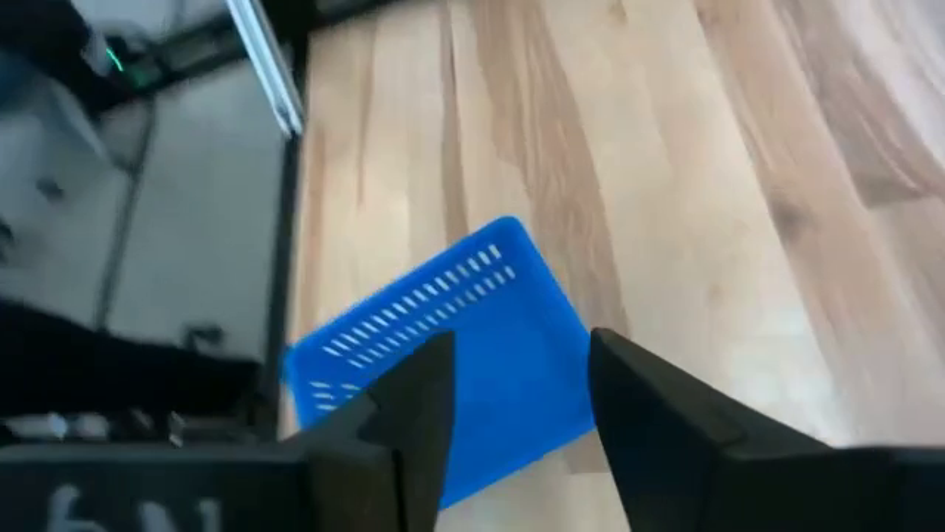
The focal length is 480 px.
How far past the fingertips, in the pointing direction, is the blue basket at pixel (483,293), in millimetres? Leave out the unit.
179

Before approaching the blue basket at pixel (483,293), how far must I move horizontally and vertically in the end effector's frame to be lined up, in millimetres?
left: 7, down: 63

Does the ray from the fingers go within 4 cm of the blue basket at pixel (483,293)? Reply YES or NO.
NO

